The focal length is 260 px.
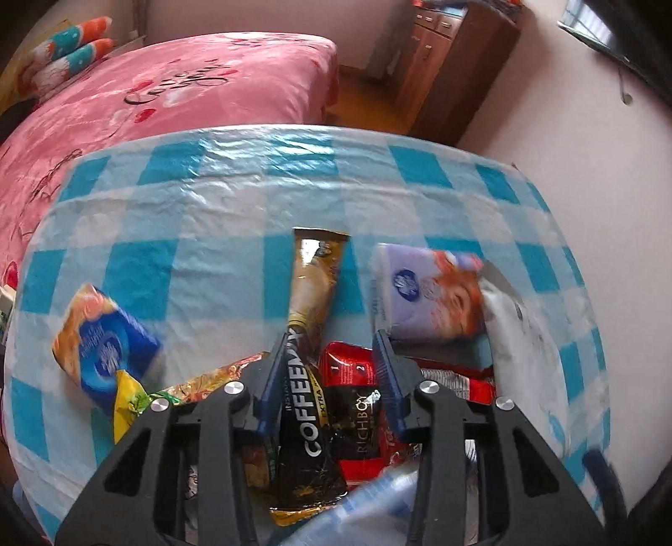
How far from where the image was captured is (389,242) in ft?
0.569

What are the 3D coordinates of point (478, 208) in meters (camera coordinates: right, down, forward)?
(0.142, -0.064, 0.216)

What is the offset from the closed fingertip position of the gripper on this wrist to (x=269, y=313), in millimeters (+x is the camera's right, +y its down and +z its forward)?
(-34, -14, 5)

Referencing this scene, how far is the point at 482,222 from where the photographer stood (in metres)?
0.208

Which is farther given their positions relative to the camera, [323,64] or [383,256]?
[323,64]

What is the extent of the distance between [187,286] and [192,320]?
0.021 meters

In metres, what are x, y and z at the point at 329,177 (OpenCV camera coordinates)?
(-0.003, -0.076, 0.192)

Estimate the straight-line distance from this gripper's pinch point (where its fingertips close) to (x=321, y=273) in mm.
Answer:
36

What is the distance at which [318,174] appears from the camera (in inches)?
7.57

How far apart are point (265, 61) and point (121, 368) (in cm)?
79.7

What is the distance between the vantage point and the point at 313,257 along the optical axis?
0.138m

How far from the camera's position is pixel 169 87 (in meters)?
0.404

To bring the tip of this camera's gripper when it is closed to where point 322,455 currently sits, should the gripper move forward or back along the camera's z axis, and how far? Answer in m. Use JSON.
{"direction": "back", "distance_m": 0.047}

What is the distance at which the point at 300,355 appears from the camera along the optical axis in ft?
0.356

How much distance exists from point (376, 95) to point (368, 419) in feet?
6.752

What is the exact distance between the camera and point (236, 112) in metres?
0.365

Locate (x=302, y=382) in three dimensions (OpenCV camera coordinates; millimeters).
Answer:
(-12, 44, 99)

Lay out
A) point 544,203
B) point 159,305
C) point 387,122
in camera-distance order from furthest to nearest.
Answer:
point 387,122
point 544,203
point 159,305

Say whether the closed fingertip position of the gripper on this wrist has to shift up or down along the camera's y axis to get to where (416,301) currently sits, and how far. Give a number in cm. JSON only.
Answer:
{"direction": "up", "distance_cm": 2.1}

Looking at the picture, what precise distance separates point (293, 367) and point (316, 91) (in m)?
0.784

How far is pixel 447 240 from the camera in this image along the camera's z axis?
18.6 centimetres

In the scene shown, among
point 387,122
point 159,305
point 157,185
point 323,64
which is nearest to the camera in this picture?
point 159,305

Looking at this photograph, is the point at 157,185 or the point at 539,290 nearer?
the point at 157,185

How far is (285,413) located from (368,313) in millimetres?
76

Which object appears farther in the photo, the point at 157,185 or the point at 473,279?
the point at 157,185

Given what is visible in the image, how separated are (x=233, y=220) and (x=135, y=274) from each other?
0.246ft

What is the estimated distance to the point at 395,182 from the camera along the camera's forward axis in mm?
205
